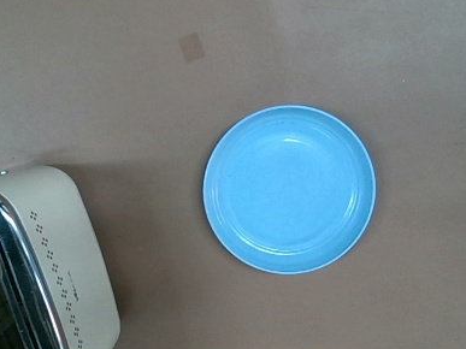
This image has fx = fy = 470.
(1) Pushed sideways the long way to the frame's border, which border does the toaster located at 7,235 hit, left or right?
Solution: Right
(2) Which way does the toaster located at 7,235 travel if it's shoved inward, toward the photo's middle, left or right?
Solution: Right
